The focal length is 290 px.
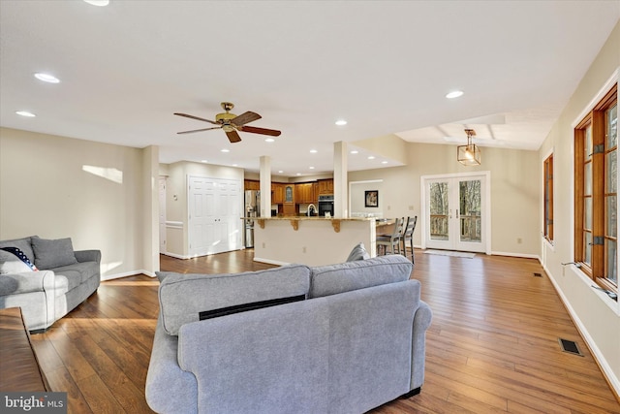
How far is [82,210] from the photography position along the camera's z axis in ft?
14.8

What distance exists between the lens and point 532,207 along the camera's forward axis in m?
6.25

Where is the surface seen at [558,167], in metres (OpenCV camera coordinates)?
(3.10, -0.50, 3.61)

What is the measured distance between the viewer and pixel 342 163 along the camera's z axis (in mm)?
4922

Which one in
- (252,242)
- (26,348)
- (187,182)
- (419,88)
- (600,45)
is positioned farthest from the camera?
(252,242)

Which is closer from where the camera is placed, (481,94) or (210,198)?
(481,94)

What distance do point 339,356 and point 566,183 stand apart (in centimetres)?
332

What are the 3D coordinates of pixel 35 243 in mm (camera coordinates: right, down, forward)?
(-3390, 454, 3568)

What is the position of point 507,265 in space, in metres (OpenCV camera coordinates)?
(3.80, 1.12, 5.57)

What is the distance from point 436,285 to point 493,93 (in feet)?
8.82

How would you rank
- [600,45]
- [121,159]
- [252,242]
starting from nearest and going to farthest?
[600,45]
[121,159]
[252,242]

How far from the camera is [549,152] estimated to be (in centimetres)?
438

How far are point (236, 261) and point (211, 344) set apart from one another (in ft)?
17.2

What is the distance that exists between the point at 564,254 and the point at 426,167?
179 inches

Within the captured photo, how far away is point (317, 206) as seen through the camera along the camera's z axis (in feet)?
32.7

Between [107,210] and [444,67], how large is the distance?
17.0 ft

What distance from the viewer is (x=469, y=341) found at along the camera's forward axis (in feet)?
8.34

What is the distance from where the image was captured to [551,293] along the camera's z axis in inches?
150

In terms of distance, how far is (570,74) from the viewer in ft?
7.89

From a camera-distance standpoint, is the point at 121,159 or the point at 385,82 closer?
the point at 385,82

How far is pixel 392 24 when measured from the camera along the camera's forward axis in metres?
1.72

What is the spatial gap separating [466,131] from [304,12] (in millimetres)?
4928

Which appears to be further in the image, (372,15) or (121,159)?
(121,159)
